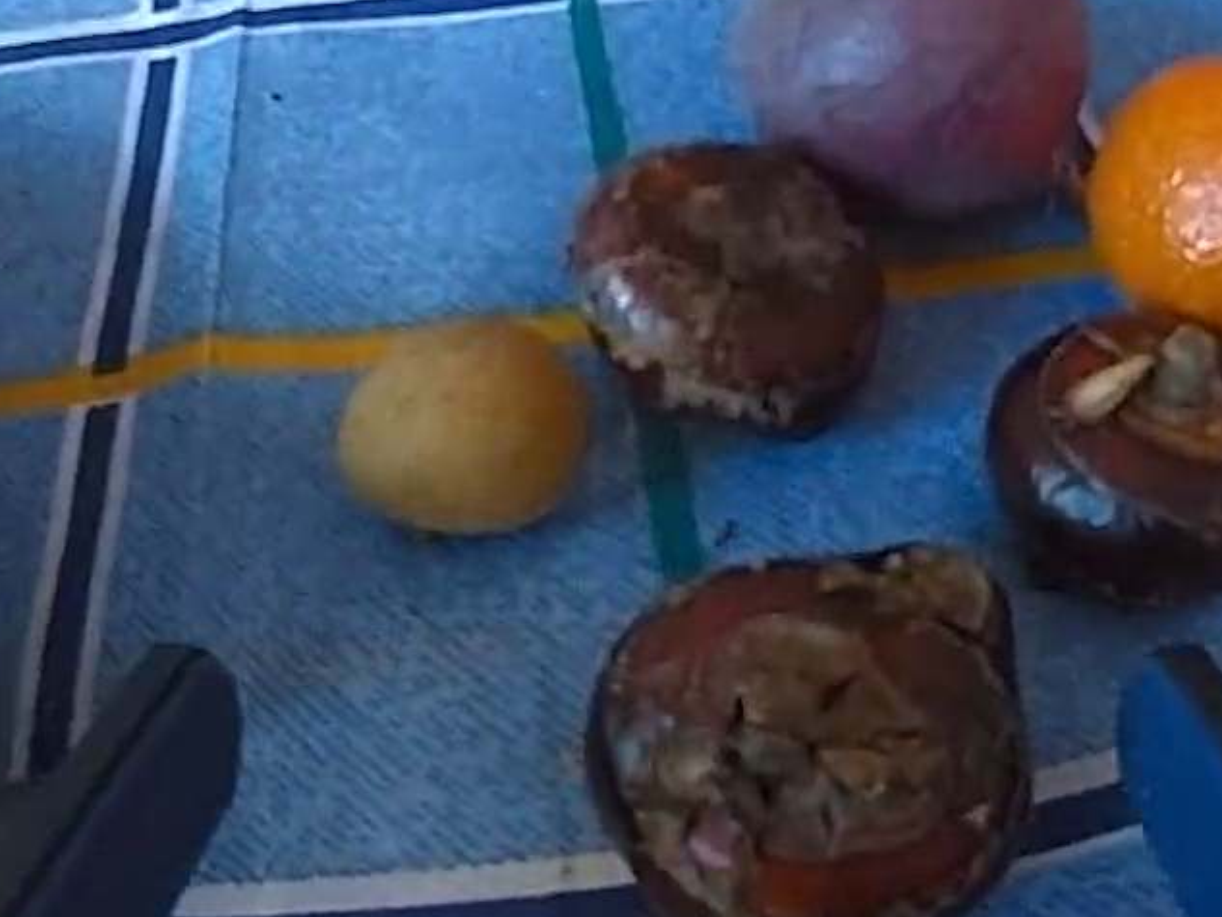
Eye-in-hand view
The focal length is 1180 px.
**Which object has the smaller footprint in reality, the dark cracked fruit located at (809, 757) or the small yellow fruit located at (466, 423)?**
small yellow fruit

**Which horizontal direction in the frame leads the purple fruit located at (906, 53) to the small yellow fruit located at (466, 423)?**
left

**The small yellow fruit located at (466, 423) is the destination. Which way should the dark cracked fruit located at (809, 757) be pushed: left or right?**
left

**Camera-relative depth: does the purple fruit located at (906, 53) move closer or farther to get to the dark cracked fruit located at (809, 757)?**
closer

**Should the dark cracked fruit located at (809, 757) go down or up in the frame in order to reach the purple fruit located at (906, 53)?**
up

**If the robot picked up the small yellow fruit located at (466, 423), which way would it have to carry it in the image to reach the dark cracked fruit located at (809, 757), down or up?**
down

